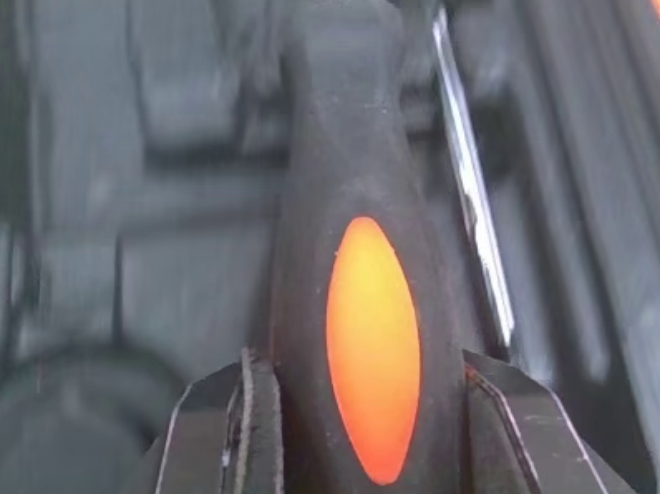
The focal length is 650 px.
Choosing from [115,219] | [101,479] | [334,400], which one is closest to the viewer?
[334,400]

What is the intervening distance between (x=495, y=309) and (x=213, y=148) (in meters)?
0.072

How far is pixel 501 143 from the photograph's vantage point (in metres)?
0.147

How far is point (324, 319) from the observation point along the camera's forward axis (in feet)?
0.257

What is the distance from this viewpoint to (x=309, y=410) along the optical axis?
0.075m

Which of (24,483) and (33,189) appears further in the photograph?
(33,189)

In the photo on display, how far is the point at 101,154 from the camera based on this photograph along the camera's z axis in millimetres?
154

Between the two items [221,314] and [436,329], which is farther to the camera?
[221,314]

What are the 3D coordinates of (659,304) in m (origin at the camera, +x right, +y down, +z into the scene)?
(0.062, 0.011, 0.124)

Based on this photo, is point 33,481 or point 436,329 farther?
point 33,481

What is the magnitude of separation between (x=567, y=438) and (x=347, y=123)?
49 mm

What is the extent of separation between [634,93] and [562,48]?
18mm

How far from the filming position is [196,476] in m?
0.061

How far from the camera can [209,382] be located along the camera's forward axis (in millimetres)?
78

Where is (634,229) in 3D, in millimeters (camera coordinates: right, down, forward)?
(59, -3, 129)

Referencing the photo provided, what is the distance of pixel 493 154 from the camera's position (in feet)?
0.480

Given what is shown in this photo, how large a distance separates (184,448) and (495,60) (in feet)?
0.390

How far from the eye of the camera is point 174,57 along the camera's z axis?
154 mm

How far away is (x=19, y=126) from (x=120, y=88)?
0.026 m

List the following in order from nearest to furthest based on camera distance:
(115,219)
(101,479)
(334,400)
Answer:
(334,400) → (101,479) → (115,219)

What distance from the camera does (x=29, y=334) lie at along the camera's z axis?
0.429ft

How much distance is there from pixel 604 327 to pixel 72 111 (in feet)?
0.424

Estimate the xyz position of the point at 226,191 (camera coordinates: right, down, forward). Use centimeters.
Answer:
(-2.3, -1.2, 14.6)
